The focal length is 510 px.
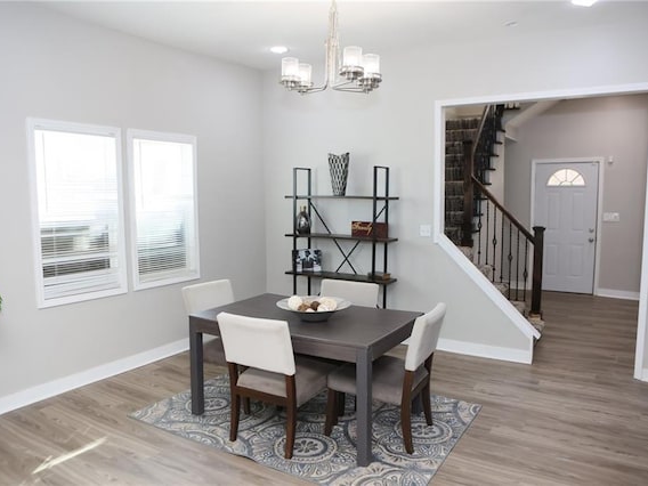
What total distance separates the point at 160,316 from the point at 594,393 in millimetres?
3697

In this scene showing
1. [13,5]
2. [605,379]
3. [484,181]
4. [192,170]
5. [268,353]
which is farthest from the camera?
[484,181]

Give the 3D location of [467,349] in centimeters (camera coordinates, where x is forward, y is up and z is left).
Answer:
(484, -101, -136)

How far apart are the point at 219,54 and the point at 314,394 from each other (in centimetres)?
344

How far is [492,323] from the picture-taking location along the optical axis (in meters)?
4.71

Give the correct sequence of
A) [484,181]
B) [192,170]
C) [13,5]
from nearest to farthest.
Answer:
[13,5], [192,170], [484,181]

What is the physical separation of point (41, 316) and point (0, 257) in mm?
536

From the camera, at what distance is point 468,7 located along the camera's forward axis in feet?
12.1

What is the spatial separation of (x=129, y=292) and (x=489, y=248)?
207 inches

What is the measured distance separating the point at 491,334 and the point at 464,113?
12.6 ft

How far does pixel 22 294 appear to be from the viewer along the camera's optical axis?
3.61 meters

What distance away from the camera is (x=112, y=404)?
3.67 metres

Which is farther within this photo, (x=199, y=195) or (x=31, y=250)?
(x=199, y=195)

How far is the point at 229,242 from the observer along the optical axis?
5.45 meters

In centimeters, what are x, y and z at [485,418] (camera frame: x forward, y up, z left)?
(346, -119, -109)

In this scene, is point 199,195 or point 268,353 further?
point 199,195

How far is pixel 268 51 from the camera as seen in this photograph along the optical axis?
15.8ft

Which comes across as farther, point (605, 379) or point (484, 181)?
point (484, 181)

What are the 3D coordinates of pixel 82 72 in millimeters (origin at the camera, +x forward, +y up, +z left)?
(3921, 1321, 1869)

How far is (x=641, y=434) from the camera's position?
10.6 feet

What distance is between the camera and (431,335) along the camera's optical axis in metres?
2.97

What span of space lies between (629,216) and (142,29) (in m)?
6.69

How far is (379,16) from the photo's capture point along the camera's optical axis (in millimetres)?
3874
